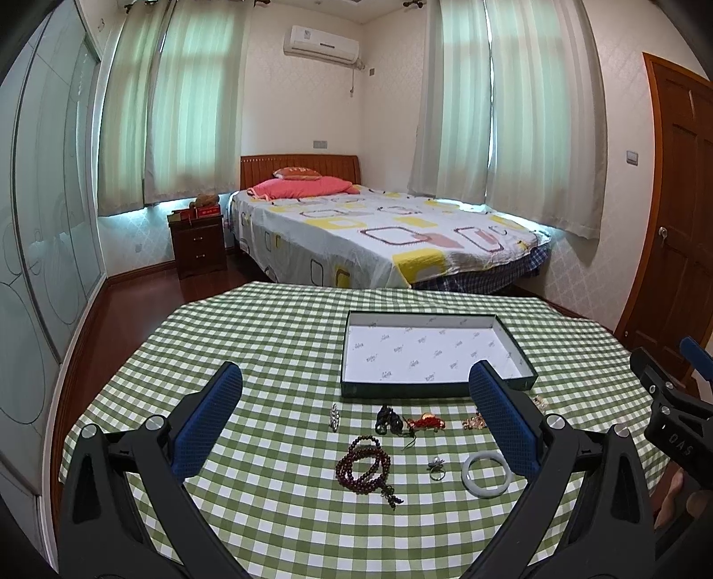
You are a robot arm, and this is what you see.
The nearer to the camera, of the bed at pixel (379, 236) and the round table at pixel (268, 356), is the round table.
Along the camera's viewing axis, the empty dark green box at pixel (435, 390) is 377 mm out.
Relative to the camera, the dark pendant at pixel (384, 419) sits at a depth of 341 mm.
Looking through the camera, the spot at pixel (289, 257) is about 1275 mm away.
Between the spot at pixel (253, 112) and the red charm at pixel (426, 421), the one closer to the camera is the red charm at pixel (426, 421).
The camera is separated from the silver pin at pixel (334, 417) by 348 mm.
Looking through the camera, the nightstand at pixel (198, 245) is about 1936 mm away.
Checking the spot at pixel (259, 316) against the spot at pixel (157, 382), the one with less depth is the spot at pixel (157, 382).
